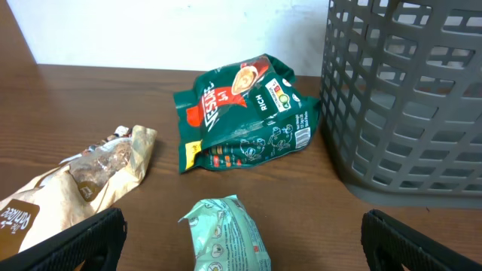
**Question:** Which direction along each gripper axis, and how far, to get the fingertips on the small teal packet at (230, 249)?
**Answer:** Left: 1.0 cm, down: 10.1 cm, forward: 6.9 cm

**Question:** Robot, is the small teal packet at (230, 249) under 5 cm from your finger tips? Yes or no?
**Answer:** No

